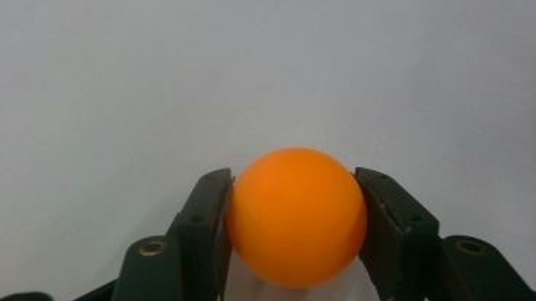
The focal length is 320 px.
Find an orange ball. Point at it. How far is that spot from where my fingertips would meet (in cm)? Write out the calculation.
Where the fingertips would meet: at (289, 195), depth ≈ 11.4 cm
Orange ball: at (297, 211), depth ≈ 6.8 cm
Forward = object depth − fingertip depth = 6.8 − 11.4 = -4.6 cm
Right of the fingertips ≈ -0.2 cm
Down from the fingertips ≈ 0.0 cm
Distance = √(forward² + right² + down²) = √((-4.6)² + (-0.2)² + 0.0²) = 4.6 cm
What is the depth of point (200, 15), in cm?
19.8
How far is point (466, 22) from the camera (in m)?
0.216
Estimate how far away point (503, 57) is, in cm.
19.7
